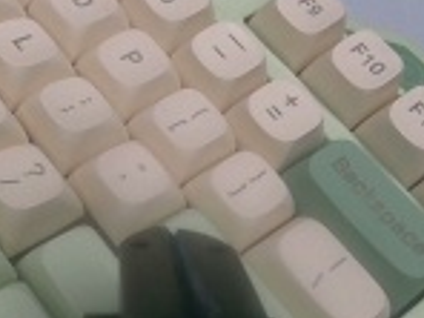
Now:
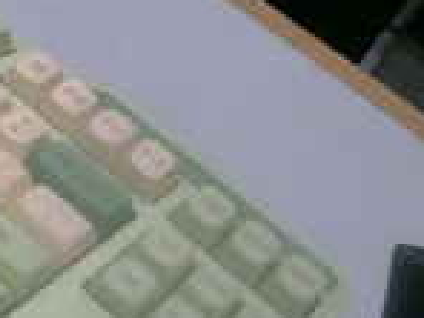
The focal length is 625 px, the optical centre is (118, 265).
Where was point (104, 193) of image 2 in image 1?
[412, 240]
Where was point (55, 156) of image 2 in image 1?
[336, 167]
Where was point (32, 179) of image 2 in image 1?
[295, 204]
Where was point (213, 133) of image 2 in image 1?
out of view
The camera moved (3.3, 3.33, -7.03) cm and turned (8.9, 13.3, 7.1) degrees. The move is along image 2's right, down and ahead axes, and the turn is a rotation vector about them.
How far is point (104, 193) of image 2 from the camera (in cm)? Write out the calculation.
Match in image 1: (412, 240)
Lens distortion: small
With the camera's turn undone = (412, 240) rotated by (-8.9, -13.3, -7.1) degrees = (251, 311)
Shift in x = 251 − 104 = 147 px
Pixels from centre = 251 − 118 = 133 px
Depth = (focal length × move right − pixels from centre × move ahead) ÷ shift = (625 × 3.3 − 133 × (-7.03)) ÷ 147 = (2062.5 − (-934.99)) ÷ 147 = 2997.49 ÷ 147 = 20.4 cm
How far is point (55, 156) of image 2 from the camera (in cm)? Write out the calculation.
Match in image 1: (336, 167)
Lens distortion: small
With the camera's turn undone = (336, 167) rotated by (-8.9, -13.3, -7.1) degrees = (174, 252)
Shift in x = 174 − 55 = 119 px
Pixels from centre = 174 − 118 = 56 px
Depth = (focal length × move right − pixels from centre × move ahead) ÷ shift = (625 × 3.3 − 56 × (-7.03)) ÷ 119 = (2062.5 − (-393.68)) ÷ 119 = 2456.18 ÷ 119 = 20.6 cm
